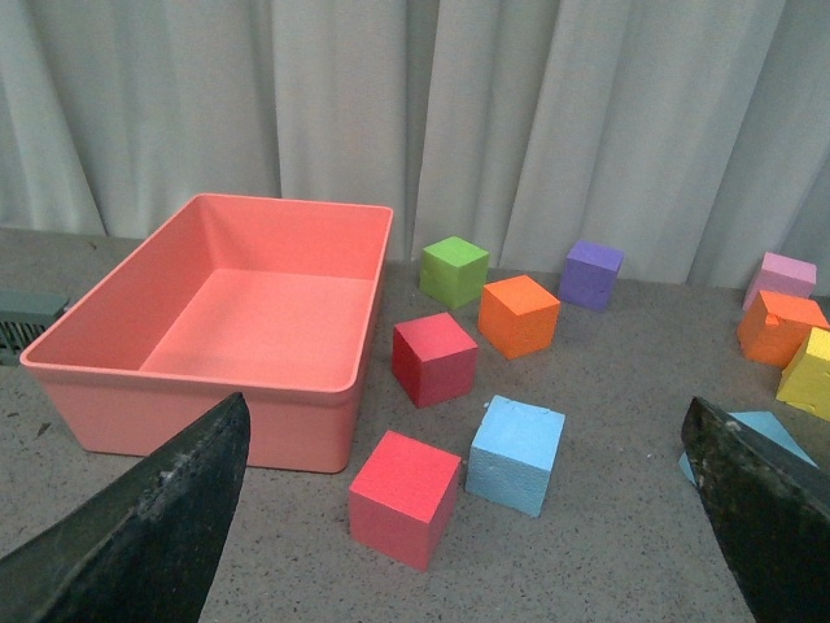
- the red cube at (433, 351) ahead of fingertips along the tool axis: 31 cm
